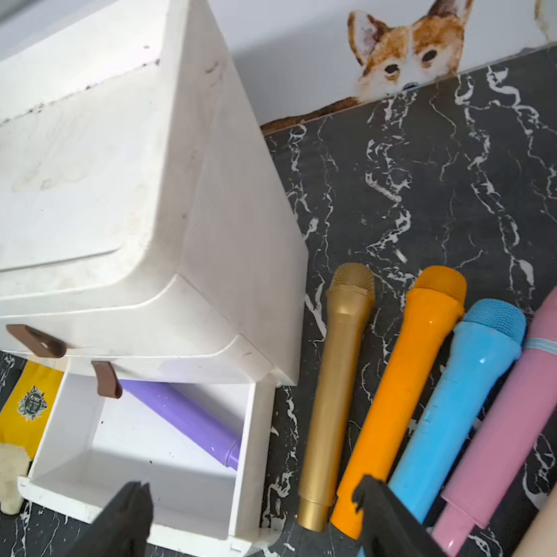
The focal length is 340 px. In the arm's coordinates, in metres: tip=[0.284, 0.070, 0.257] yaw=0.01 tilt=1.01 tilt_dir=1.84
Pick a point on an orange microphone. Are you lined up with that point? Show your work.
Orange microphone: pixel (437, 293)
Spot straight below the gripper: (367, 502)
Offset right in the picture ≈ 0.087 m
Offset up in the picture ≈ 0.152 m
Picture right, in the arm's axes = (cos(yaw), sin(yaw)) = (cos(0.01), sin(0.01)) = (1.000, 0.010)
Picture up, in the arm's axes = (-sin(yaw), cos(yaw)) = (-0.010, 1.000)
Move = offset right · picture right + offset up · picture up = 0.087 · (1.000, 0.010) + 0.152 · (-0.010, 1.000) = (0.085, 0.153) m
Goal = tip + move = (0.284, 0.070) + (0.085, 0.153) = (0.369, 0.223) m
Length of the move = √(0.085² + 0.153²) = 0.175 m
Lined up (within 0.02 m)? 0.175 ≥ 0.02, so no
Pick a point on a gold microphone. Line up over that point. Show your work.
Gold microphone: pixel (351, 295)
Spot straight below the gripper: (367, 502)
Offset right in the picture ≈ 0.013 m (measured in the arm's xy plane; from this camera angle, the point appears left of the landing spot)
Offset up in the picture ≈ 0.167 m
Picture right, in the arm's axes = (cos(yaw), sin(yaw)) = (cos(0.01), sin(0.01)) = (1.000, 0.010)
Picture up, in the arm's axes = (-sin(yaw), cos(yaw)) = (-0.010, 1.000)
Move = offset right · picture right + offset up · picture up = 0.013 · (1.000, 0.010) + 0.167 · (-0.010, 1.000) = (0.011, 0.167) m
Goal = tip + move = (0.284, 0.070) + (0.011, 0.167) = (0.295, 0.237) m
Length of the move = √(0.011² + 0.167²) = 0.167 m
Lined up before moving (within 0.02 m)? 0.167 ≥ 0.02, so no
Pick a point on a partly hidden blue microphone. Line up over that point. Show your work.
Partly hidden blue microphone: pixel (488, 335)
Spot straight below the gripper: (367, 502)
Offset right in the picture ≈ 0.114 m
Offset up in the picture ≈ 0.112 m
Picture right, in the arm's axes = (cos(yaw), sin(yaw)) = (cos(0.01), sin(0.01)) = (1.000, 0.010)
Picture up, in the arm's axes = (-sin(yaw), cos(yaw)) = (-0.010, 1.000)
Move = offset right · picture right + offset up · picture up = 0.114 · (1.000, 0.010) + 0.112 · (-0.010, 1.000) = (0.113, 0.113) m
Goal = tip + move = (0.284, 0.070) + (0.113, 0.113) = (0.397, 0.183) m
Length of the move = √(0.113² + 0.113²) = 0.160 m
Lined up before moving (within 0.02 m)? 0.160 ≥ 0.02, so no
